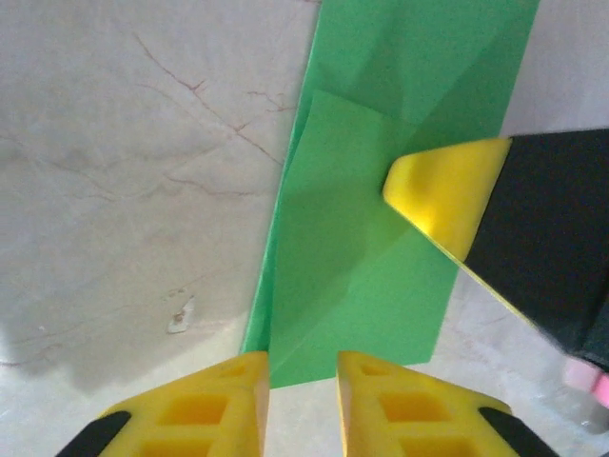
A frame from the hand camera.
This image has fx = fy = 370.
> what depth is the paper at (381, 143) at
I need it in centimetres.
12.4
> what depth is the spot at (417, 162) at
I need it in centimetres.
11.6
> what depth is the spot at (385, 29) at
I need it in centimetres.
11.4
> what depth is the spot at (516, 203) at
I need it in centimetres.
9.3
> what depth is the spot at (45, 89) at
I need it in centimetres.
7.6
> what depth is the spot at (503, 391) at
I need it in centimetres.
22.0
